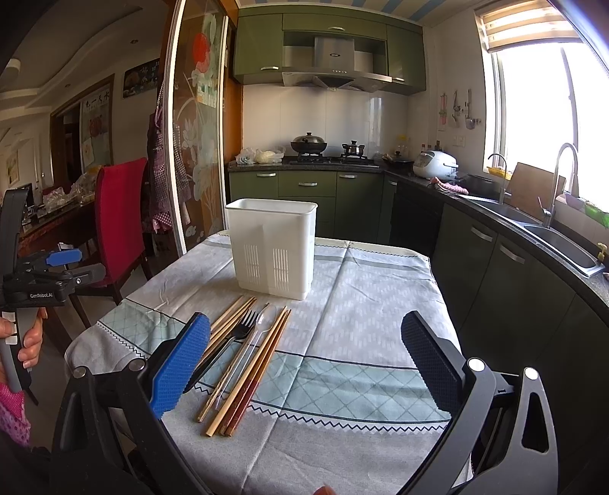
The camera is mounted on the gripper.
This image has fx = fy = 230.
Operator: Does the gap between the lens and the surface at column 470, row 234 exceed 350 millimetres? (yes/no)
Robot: Yes
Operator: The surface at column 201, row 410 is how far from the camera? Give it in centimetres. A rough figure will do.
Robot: 21 centimetres
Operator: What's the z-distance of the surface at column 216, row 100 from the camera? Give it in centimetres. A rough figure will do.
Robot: 139 centimetres
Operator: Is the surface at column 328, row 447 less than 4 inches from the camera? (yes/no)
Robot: No
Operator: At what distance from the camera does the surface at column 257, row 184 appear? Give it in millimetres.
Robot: 1844 millimetres
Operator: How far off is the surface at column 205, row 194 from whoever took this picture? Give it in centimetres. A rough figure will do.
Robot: 141 centimetres
